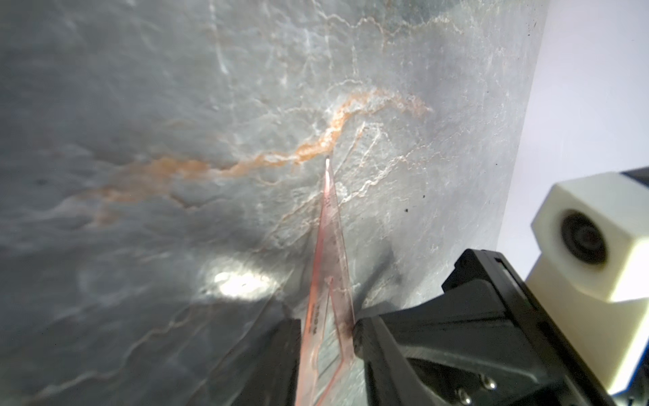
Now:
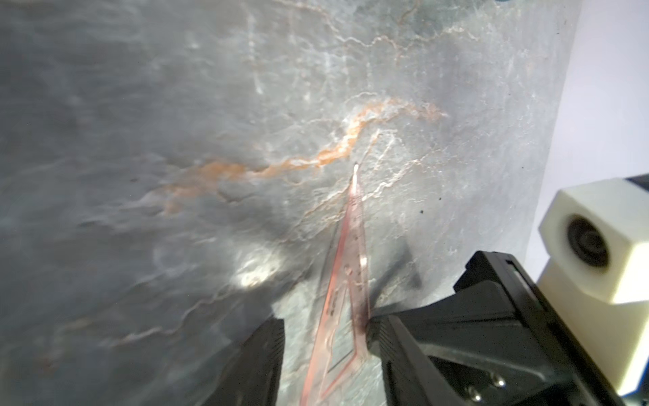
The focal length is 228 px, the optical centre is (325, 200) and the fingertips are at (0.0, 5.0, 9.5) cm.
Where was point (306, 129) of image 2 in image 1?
[283, 119]
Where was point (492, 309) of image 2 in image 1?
[482, 308]
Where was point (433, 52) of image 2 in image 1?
[420, 41]
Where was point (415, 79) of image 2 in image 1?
[401, 69]
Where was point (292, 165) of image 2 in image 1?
[266, 162]
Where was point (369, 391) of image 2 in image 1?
[353, 399]
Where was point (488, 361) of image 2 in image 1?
[479, 363]
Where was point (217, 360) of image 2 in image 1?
[177, 399]
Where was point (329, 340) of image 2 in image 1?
[313, 360]
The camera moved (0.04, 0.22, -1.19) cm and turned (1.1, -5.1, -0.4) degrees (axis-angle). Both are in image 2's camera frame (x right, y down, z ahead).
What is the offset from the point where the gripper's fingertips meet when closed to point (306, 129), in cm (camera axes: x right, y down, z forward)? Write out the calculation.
Same point in image 1: (283, 119)
Lens distortion: small
Without the rotation = (283, 119) rotated by (-1.1, 5.1, 0.4) degrees = (304, 125)
Shift in y = 125 - 129 = -4 px, too small to triangulate
Depth ~ 9.2 cm
Right of the camera ~ -0.8 cm
Down from the camera ~ -2.7 cm
Offset = (right, down, depth) - fingertips = (-0.8, -2.7, 9.2) - (0.0, 5.0, 9.5) = (-0.8, -7.7, -0.3) cm
If I closed now, would that point be between the fingertips? no
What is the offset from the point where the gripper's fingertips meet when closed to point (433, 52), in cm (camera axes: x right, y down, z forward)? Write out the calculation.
Same point in image 1: (420, 41)
Lens distortion: small
Without the rotation = (420, 41) rotated by (-1.1, 5.1, 0.4) degrees = (444, 42)
Shift in x = 444 - 433 = 11 px
Pixels from centre = 444 - 325 = 119 px
Depth = (focal length * move right - pixels from centre * move ahead) / shift = (228 * 0.04 - 119 * (-1.19)) / 11 = (9.12 - (-141.61)) / 11 = 150.73 / 11 = 13.7 cm
Right of the camera ~ 6.5 cm
Down from the camera ~ -8.3 cm
Offset = (right, down, depth) - fingertips = (6.5, -8.3, 13.7) - (0.0, 5.0, 9.5) = (6.5, -13.3, 4.2) cm
If I closed now, would that point be between the fingertips? no
